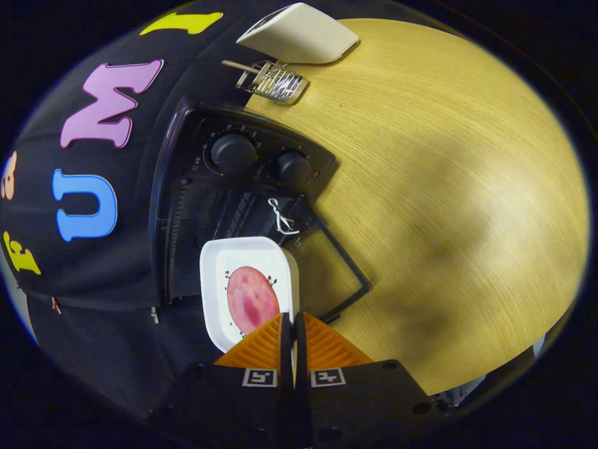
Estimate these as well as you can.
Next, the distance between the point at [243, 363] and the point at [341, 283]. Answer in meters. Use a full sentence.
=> The straight-line distance between the point at [243, 363] and the point at [341, 283] is 0.201 meters.
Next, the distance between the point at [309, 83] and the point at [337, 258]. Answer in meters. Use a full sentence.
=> The straight-line distance between the point at [309, 83] and the point at [337, 258] is 0.352 meters.
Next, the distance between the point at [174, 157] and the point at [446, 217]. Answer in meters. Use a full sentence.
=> The straight-line distance between the point at [174, 157] and the point at [446, 217] is 0.254 meters.
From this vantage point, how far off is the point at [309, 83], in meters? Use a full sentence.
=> The camera sees the point at [309, 83] at a depth of 0.291 meters.
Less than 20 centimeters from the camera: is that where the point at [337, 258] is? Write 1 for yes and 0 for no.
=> 0
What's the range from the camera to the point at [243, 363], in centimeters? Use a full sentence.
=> In camera coordinates, the point at [243, 363] has a depth of 7.2 centimeters.
